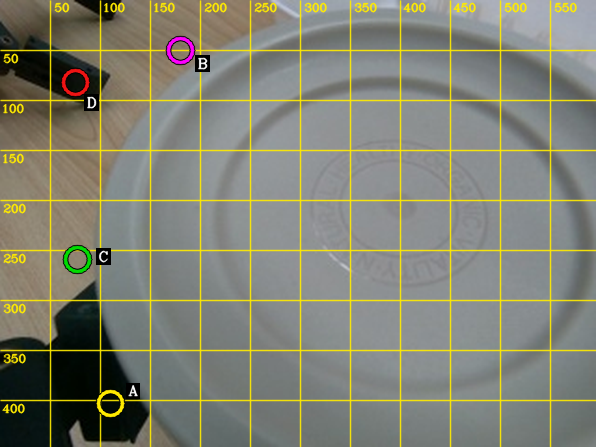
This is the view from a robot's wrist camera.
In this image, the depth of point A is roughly sixty-seven millimetres.
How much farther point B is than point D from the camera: forty-three millimetres.
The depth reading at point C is one hundred ninety-one millimetres.
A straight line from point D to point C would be one hundred nine millimetres long.
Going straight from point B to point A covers two hundred sixty-three millimetres.
